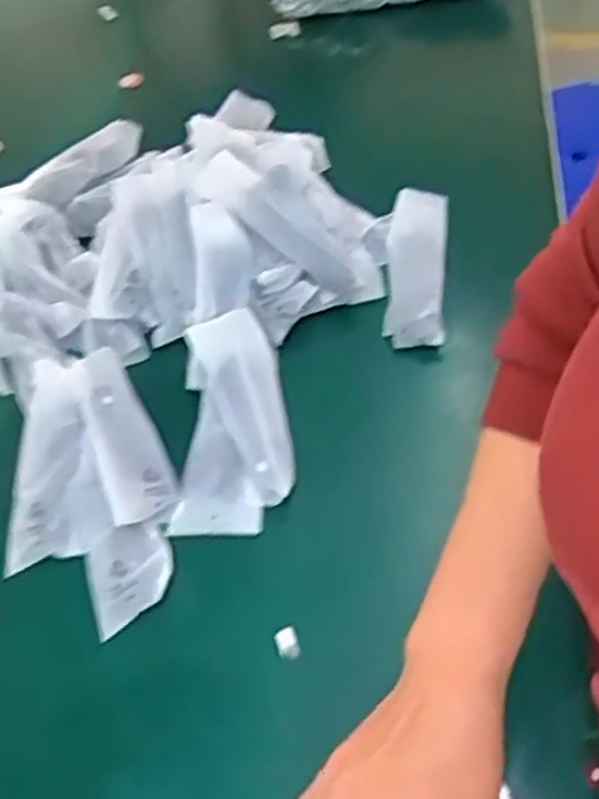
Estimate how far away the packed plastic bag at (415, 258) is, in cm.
73.8
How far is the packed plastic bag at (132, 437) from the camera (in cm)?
63.3
